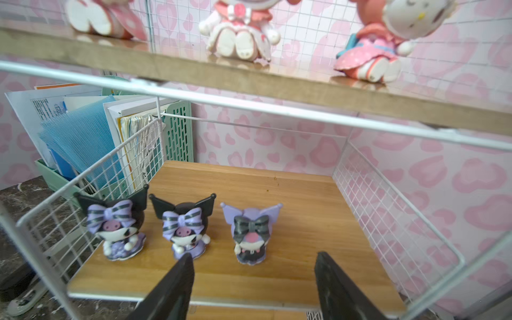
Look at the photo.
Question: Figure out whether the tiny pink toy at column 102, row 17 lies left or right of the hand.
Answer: left

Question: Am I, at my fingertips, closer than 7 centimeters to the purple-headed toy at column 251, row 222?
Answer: Yep.

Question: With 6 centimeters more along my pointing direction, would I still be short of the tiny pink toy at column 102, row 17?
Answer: Nope.

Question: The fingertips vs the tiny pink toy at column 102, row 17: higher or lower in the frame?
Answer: Lower.

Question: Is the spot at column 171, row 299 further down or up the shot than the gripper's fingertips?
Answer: Down.

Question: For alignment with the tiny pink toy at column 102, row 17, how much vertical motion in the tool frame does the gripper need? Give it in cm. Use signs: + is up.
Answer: +10.7

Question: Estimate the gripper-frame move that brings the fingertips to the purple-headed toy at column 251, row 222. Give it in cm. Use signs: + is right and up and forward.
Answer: [-0.3, -2.1, +4.8]

